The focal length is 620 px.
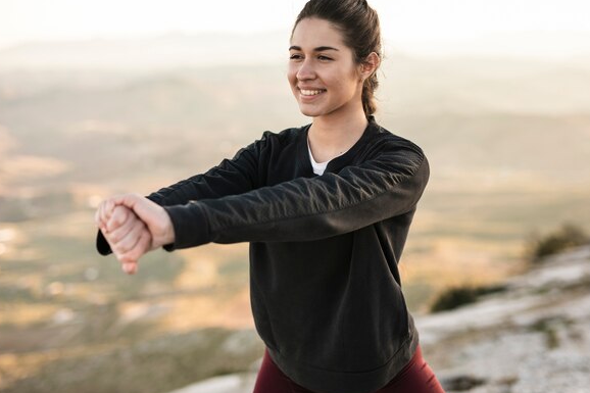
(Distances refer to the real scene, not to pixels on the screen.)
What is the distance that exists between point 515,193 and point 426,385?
244 feet

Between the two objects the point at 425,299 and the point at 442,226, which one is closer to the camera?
the point at 425,299

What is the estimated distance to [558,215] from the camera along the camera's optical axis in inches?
1938

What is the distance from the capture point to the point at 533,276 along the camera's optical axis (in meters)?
8.75

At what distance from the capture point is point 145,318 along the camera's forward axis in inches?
959

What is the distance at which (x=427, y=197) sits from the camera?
254 feet

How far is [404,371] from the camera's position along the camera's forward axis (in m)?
2.21

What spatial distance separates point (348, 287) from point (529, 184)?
271ft

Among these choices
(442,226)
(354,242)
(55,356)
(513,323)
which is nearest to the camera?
(354,242)

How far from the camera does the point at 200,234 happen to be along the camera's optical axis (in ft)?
4.73

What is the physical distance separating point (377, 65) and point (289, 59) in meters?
0.32

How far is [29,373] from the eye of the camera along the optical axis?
502 inches

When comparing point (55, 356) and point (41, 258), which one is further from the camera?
point (41, 258)

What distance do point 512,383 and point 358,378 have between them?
2478 mm

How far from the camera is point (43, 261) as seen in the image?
2318 inches

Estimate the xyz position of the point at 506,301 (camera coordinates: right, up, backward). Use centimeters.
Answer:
(248, -123, -729)

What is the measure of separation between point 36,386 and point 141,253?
11.3 meters

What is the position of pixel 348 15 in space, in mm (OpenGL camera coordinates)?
(178, 601, -2073)

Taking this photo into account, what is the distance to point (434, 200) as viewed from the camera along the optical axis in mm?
73955

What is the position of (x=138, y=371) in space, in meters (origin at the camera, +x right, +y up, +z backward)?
(-2.72, -3.03, -10.91)

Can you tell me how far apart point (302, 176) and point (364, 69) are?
0.44 m

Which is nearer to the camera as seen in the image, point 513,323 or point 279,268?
point 279,268

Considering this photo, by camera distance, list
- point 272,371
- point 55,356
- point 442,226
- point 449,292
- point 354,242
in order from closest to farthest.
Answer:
point 354,242, point 272,371, point 449,292, point 55,356, point 442,226
